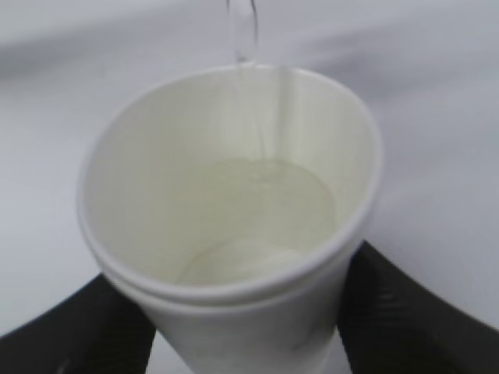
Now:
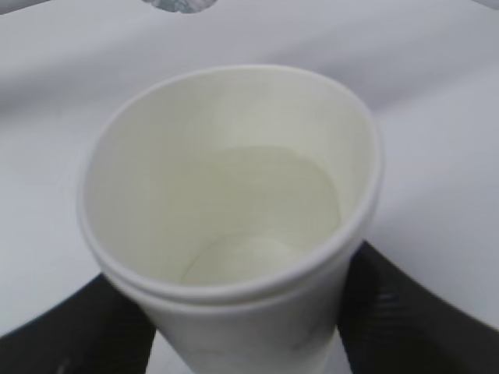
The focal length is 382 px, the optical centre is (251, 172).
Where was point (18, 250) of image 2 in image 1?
[56, 204]
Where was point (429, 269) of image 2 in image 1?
[476, 271]
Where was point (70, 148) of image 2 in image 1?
[111, 109]
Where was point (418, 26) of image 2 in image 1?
[479, 16]
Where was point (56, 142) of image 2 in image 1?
[97, 102]
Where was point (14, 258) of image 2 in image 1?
[52, 211]
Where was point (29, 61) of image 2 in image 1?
[72, 17]
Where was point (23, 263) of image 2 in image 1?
[61, 218]
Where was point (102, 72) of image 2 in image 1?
[145, 35]
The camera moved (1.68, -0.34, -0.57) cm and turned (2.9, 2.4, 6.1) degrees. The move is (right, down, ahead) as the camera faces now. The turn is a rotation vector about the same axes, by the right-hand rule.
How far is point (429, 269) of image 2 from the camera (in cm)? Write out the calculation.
Match in image 1: (476, 271)
Lens distortion: small
With the camera's turn undone = (476, 271) rotated by (-2.9, -2.4, -6.1) degrees = (468, 266)
Parallax in x = 468 − 429 = 39 px
Pixels from centre = 468 − 251 = 217 px
Depth = (focal length × move right − pixels from centre × move ahead) ÷ parallax = (382 × 1.68 − 217 × (-0.57)) ÷ 39 = (641.76 − (-123.69)) ÷ 39 = 765.45 ÷ 39 = 19.6 cm
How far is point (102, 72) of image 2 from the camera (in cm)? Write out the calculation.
Match in image 1: (145, 35)
Lens distortion: small
With the camera's turn undone = (145, 35) rotated by (-2.9, -2.4, -6.1) degrees = (116, 68)
Parallax in x = 116 − 102 = 14 px
Pixels from centre = 116 − 251 = -135 px
Depth = (focal length × move right − pixels from centre × move ahead) ÷ parallax = (382 × 1.68 − (-135) × (-0.57)) ÷ 14 = (641.76 − 76.95) ÷ 14 = 564.81 ÷ 14 = 40.3 cm
